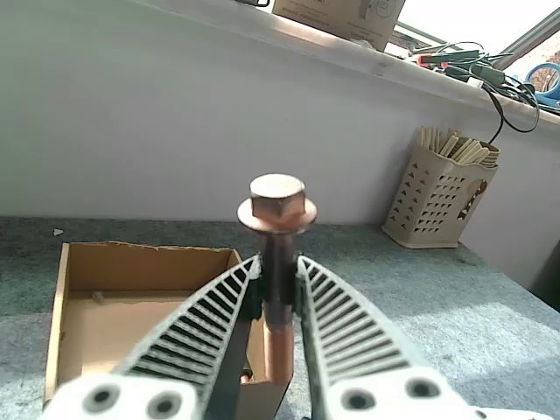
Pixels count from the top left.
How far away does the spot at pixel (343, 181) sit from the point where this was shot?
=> Approximately 59.8 centimeters
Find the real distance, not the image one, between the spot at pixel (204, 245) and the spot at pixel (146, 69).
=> Approximately 20.4 centimeters
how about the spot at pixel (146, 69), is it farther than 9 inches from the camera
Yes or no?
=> Yes
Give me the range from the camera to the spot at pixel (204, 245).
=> Approximately 47.6 centimeters
